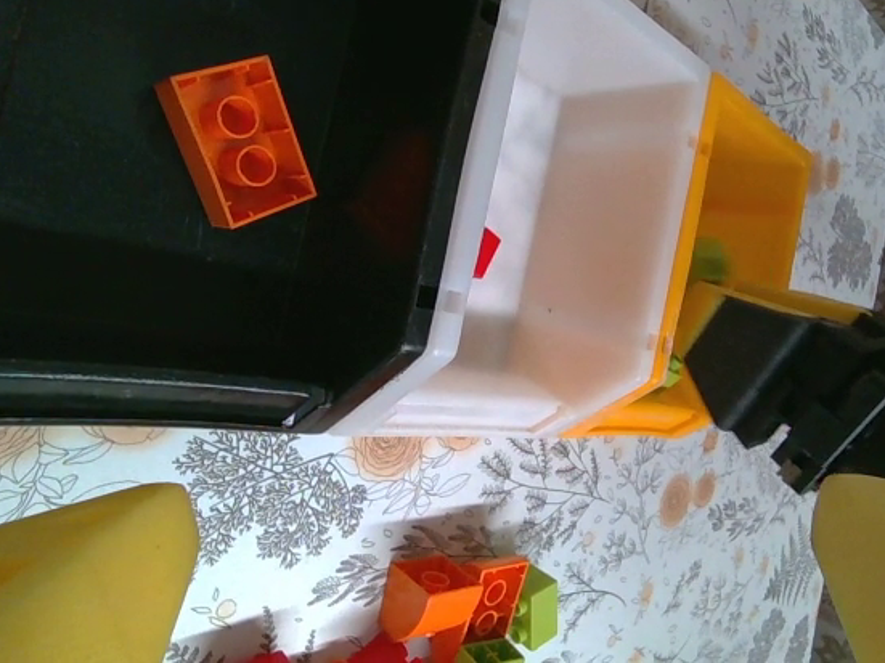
Operator: Is it the orange-yellow bin near x=749, y=180 or the white container that's farther from the camera?
A) the orange-yellow bin
B) the white container
Robot: A)
Operator: teleop here, will the orange lego near x=224, y=109 fit between the pads at 0.66 inches open?
A) Yes
B) No
Robot: B)
